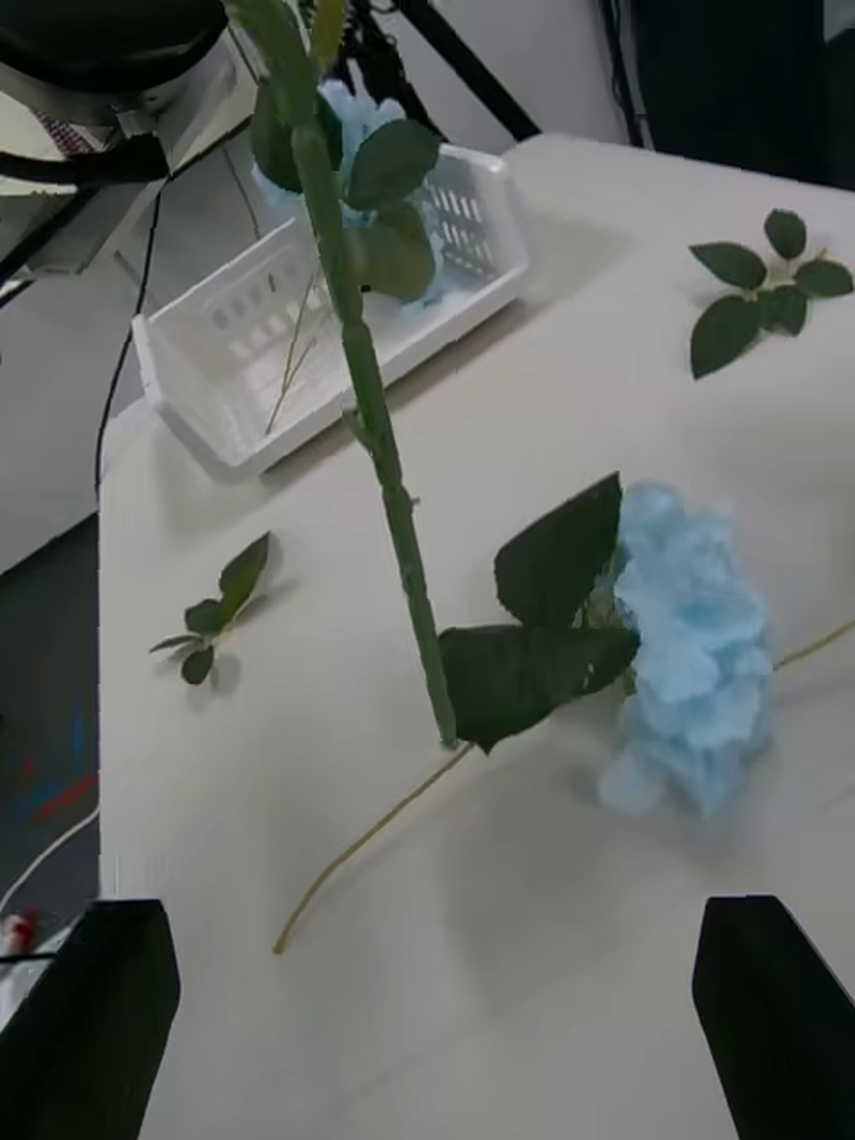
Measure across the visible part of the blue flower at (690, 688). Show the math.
Physical size ≈ 12.6 cm
Edges: (683, 792), (703, 513)
Apparent size = √((703 - 683)² + (792 - 513)²) = 280 px
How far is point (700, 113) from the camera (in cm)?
104.3
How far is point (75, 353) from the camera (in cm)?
210.0
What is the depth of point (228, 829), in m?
0.419
